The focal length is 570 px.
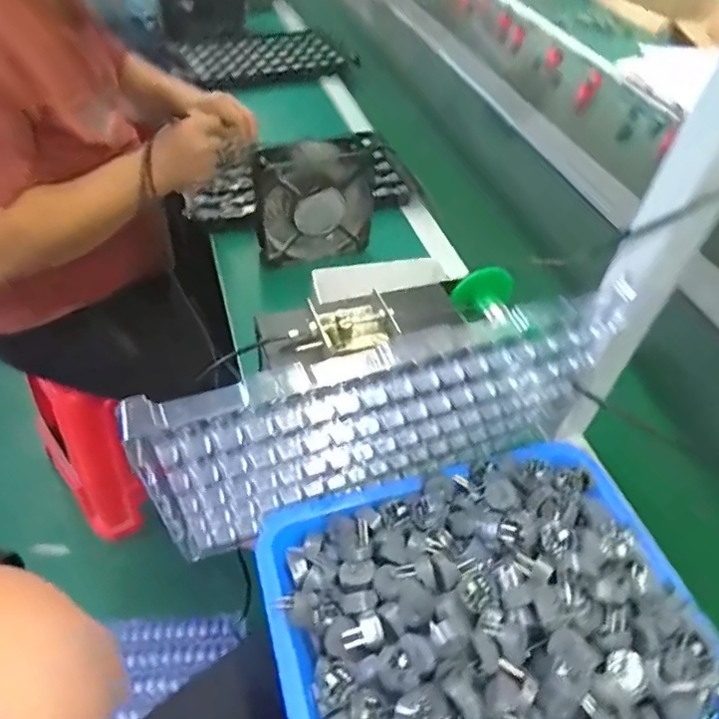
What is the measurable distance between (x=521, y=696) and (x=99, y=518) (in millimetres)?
1130

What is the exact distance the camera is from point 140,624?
105.3 centimetres

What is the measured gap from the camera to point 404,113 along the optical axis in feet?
4.78

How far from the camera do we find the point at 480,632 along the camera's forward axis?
418 millimetres

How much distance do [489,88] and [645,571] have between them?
1.51m

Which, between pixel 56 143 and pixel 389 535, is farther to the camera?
pixel 56 143

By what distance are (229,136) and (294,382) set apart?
0.66 metres

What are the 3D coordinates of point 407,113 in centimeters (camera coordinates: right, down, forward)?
(12.4, -63.1, 145.8)

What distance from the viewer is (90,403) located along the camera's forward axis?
1.06 m

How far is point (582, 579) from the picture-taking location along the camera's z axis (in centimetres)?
43.8

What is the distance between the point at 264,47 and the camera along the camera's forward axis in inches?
52.74

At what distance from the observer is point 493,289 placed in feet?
1.84

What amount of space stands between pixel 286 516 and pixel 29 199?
0.48 meters

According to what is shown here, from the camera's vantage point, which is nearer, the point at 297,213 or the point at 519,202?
the point at 297,213

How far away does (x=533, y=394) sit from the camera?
51.1 cm

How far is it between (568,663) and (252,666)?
404 millimetres

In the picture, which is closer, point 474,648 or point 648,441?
point 474,648

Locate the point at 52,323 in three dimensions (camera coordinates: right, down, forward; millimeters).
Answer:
(-473, -56, 876)

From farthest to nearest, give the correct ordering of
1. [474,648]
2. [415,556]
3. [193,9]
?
1. [193,9]
2. [415,556]
3. [474,648]

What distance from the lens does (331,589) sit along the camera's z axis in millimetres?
455

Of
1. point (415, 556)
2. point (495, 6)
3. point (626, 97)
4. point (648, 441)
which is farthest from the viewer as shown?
point (495, 6)

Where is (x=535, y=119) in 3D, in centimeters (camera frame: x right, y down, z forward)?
(51.8, -70.9, 167.9)

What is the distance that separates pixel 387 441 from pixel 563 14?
179.8 centimetres
